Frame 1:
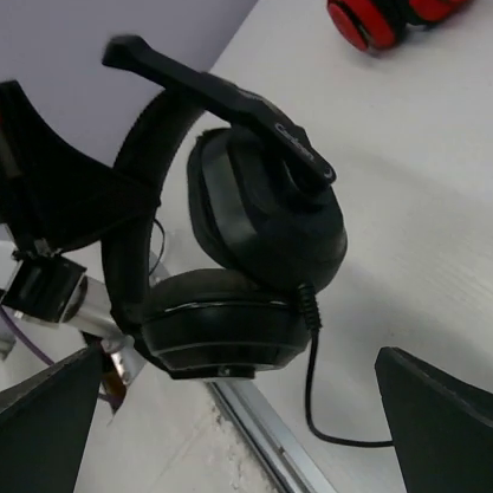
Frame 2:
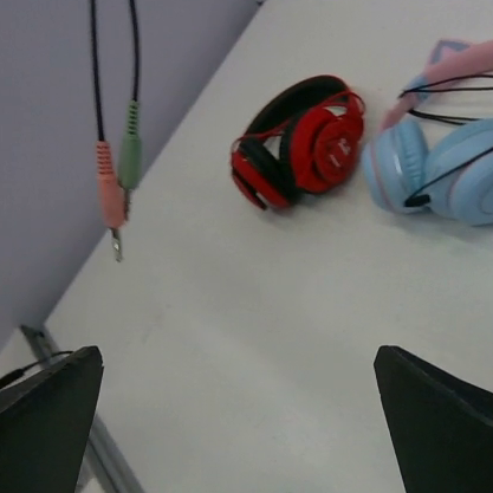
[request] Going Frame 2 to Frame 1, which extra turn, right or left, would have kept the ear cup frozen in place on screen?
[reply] left
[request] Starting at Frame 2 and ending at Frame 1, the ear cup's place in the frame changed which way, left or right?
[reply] left
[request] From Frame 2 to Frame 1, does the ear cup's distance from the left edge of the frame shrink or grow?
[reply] shrink
